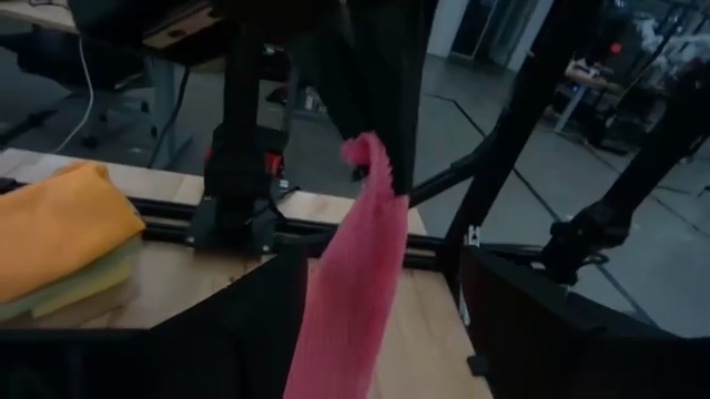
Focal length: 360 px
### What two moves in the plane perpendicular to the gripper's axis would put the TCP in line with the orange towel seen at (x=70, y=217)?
left 30.0 cm, down 8.0 cm

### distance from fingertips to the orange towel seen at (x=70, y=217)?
38.9 cm

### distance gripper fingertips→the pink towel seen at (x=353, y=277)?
2.0 cm

